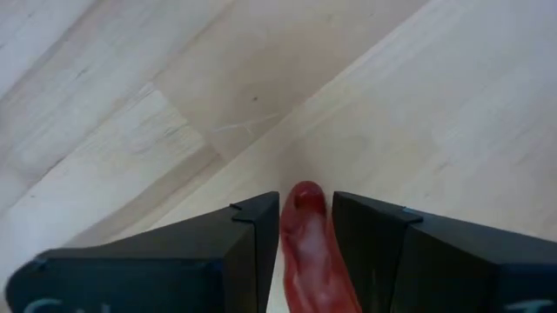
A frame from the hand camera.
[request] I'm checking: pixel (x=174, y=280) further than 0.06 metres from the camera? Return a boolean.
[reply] false
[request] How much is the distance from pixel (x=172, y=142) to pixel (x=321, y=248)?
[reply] Somewhere around 7.6 centimetres.
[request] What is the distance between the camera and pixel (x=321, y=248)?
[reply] Depth: 11.3 centimetres.
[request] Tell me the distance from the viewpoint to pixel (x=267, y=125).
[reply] 12.1 centimetres, roughly.
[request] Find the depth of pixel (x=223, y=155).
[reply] It's about 12.3 centimetres away.
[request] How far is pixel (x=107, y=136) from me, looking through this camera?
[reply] Roughly 11.6 centimetres.
